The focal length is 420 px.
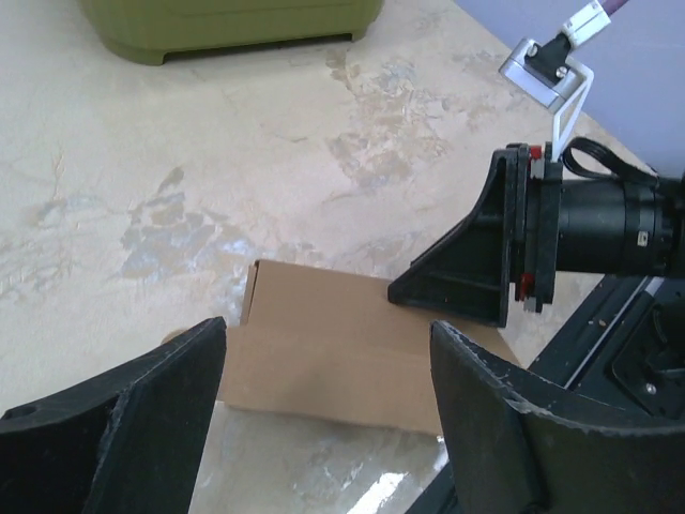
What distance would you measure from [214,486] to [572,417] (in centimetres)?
26.6

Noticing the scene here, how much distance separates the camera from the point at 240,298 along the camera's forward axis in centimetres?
33.6

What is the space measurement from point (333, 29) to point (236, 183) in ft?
0.823

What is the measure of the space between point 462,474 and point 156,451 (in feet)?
0.247

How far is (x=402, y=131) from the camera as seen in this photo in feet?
1.571

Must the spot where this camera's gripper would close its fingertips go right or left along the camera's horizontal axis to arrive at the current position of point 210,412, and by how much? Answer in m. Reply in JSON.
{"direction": "left", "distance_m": 0.036}

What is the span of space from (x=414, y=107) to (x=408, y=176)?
0.370ft

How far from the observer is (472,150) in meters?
0.494

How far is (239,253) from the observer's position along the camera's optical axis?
1.161 feet

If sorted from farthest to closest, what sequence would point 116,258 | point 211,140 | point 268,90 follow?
point 268,90 → point 211,140 → point 116,258

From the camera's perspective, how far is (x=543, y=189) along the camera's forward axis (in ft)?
0.721

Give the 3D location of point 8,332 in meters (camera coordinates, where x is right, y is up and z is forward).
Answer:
(-0.233, -0.049, 0.282)

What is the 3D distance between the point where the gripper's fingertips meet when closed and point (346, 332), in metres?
0.115

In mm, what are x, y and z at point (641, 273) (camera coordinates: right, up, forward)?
(163, -7, 230)

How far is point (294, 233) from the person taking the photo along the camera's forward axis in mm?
377

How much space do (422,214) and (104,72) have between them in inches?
13.73

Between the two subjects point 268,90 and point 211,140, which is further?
point 268,90

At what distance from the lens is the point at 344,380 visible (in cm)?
21.2

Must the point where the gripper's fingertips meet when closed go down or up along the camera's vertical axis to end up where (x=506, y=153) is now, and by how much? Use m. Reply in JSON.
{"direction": "up", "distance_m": 0.080}

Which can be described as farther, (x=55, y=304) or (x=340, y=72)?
(x=340, y=72)

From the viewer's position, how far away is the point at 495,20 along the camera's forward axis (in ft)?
2.208

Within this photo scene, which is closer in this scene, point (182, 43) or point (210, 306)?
point (210, 306)

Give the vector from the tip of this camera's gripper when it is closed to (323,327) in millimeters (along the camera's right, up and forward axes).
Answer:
(-8, -17, 112)

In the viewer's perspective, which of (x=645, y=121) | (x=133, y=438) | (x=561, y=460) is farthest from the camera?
(x=645, y=121)

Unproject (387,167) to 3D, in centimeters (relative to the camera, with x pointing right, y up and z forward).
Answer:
(4.1, 9.9, 44.5)

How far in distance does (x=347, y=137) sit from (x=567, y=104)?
26.1 centimetres

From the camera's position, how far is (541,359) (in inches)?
14.92
